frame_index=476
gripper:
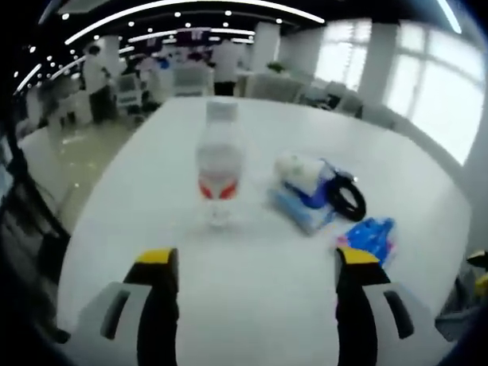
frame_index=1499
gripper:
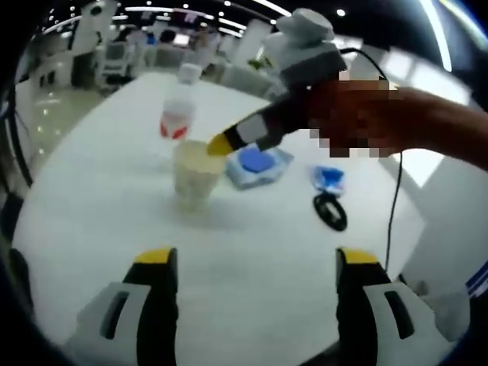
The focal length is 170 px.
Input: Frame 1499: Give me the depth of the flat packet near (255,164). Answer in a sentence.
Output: The estimated depth of the flat packet near (255,164) from the camera is 36.9 centimetres.
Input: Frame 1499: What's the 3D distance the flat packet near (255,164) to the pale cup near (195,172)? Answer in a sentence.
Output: The actual distance between the flat packet near (255,164) and the pale cup near (195,172) is close to 19.9 centimetres.
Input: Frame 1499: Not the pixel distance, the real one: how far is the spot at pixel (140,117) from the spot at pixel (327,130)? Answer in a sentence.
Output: In the real scene, the spot at pixel (140,117) and the spot at pixel (327,130) are separated by 42.9 centimetres, point to point.
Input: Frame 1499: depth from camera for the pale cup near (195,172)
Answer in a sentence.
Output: The pale cup near (195,172) appears at a camera distance of 19.0 centimetres.
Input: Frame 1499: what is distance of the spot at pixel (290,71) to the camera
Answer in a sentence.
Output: The distance from the camera to the spot at pixel (290,71) is 11.6 centimetres.
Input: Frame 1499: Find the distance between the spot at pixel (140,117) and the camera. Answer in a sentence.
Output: The z-distance from the camera to the spot at pixel (140,117) is 35.6 centimetres.
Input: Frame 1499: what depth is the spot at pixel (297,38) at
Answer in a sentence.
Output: In camera coordinates, the spot at pixel (297,38) has a depth of 10.3 centimetres.
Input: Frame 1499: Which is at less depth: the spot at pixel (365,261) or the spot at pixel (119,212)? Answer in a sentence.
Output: Of the spot at pixel (365,261) and the spot at pixel (119,212), the lower depth value goes to the spot at pixel (365,261).
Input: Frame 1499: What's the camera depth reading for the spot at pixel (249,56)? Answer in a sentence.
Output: The camera sees the spot at pixel (249,56) at a depth of 415.3 centimetres.
